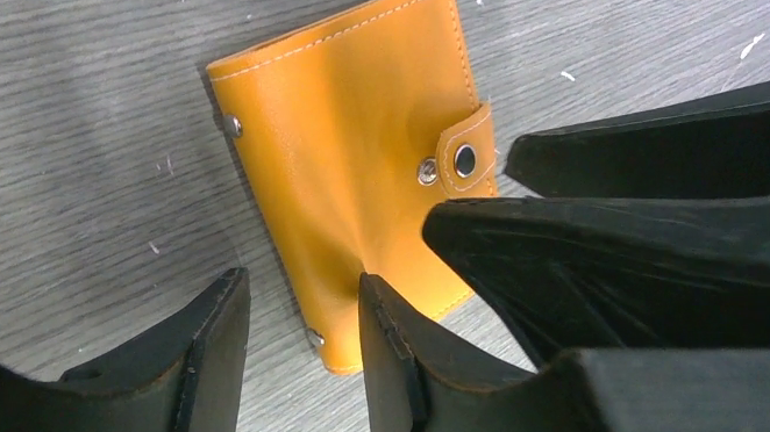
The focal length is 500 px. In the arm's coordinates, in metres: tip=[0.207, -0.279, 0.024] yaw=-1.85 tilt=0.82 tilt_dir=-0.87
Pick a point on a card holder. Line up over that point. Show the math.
Card holder: at (359, 120)
Where the gripper would land: (298, 283)
Gap right in the picture: about 0.015 m
Gap up in the picture: about 0.048 m
Picture right, in the arm's axes = (cos(yaw), sin(yaw)) = (cos(-1.85), sin(-1.85)) = (-0.276, -0.961)
Picture up, in the arm's axes = (-sin(yaw), cos(yaw)) = (0.961, -0.276)
Move = gap right * picture right + gap up * picture up = 0.015 * (-0.276, -0.961) + 0.048 * (0.961, -0.276) = (0.042, -0.028) m
Goal = tip + move = (0.207, -0.279) + (0.042, -0.028) = (0.249, -0.307) m
Length of the move = sqrt(0.042^2 + (-0.028)^2) = 0.050 m
Lined up before the move (within 0.02 m)? 0.050 >= 0.02, so no
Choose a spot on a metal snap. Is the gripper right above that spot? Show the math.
Metal snap: at (465, 152)
Where the gripper would land: (298, 283)
Gap right in the picture: about 0.046 m
Gap up in the picture: about 0.038 m
Picture right, in the arm's axes = (cos(yaw), sin(yaw)) = (cos(-1.85), sin(-1.85)) = (-0.276, -0.961)
Picture up, in the arm's axes = (-sin(yaw), cos(yaw)) = (0.961, -0.276)
Move = gap right * picture right + gap up * picture up = 0.046 * (-0.276, -0.961) + 0.038 * (0.961, -0.276) = (0.024, -0.055) m
Goal = tip + move = (0.207, -0.279) + (0.024, -0.055) = (0.231, -0.334) m
Length of the move = sqrt(0.024^2 + (-0.055)^2) = 0.060 m
Lined up (within 0.02 m)? 0.060 >= 0.02, so no
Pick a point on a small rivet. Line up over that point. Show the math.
Small rivet: at (428, 166)
Where the gripper would land: (298, 283)
Gap right in the picture: about 0.040 m
Gap up in the picture: about 0.034 m
Picture right, in the arm's axes = (cos(yaw), sin(yaw)) = (cos(-1.85), sin(-1.85)) = (-0.276, -0.961)
Picture up, in the arm's axes = (-sin(yaw), cos(yaw)) = (0.961, -0.276)
Move = gap right * picture right + gap up * picture up = 0.040 * (-0.276, -0.961) + 0.034 * (0.961, -0.276) = (0.022, -0.048) m
Goal = tip + move = (0.207, -0.279) + (0.022, -0.048) = (0.229, -0.327) m
Length of the move = sqrt(0.022^2 + (-0.048)^2) = 0.053 m
Lined up before the move (within 0.02 m)? 0.053 >= 0.02, so no
